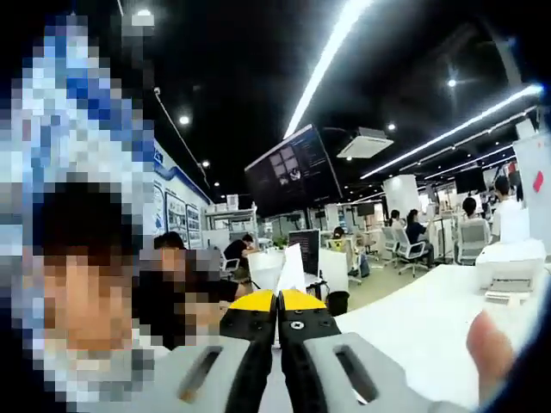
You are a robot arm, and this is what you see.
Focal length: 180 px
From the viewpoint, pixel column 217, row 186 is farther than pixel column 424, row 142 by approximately 2.1 meters.
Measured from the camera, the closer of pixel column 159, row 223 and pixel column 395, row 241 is pixel column 159, row 223.
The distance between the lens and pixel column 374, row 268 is 3.4 meters.
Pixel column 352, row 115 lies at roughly 2.6 meters from the camera.
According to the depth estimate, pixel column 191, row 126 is 2.4 meters from the camera.
